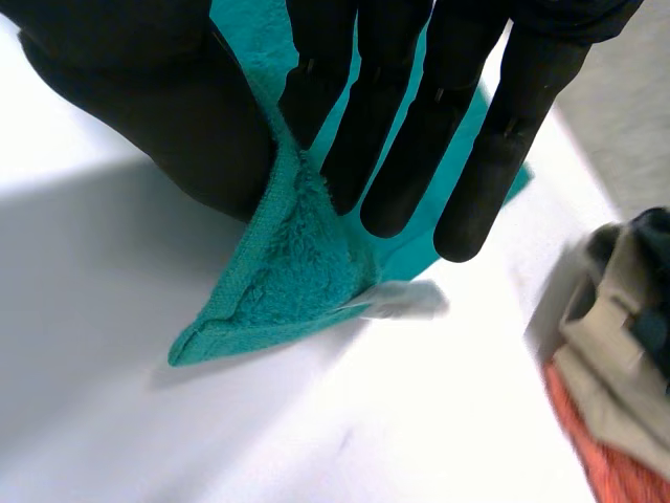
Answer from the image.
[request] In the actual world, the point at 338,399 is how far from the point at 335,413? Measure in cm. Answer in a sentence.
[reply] The point at 335,413 lies at a distance from the point at 338,399 of about 0.6 centimeters.
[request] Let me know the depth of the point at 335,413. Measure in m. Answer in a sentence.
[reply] Measured from the camera, the point at 335,413 is 0.181 meters away.
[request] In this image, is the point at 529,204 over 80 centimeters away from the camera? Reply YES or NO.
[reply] NO
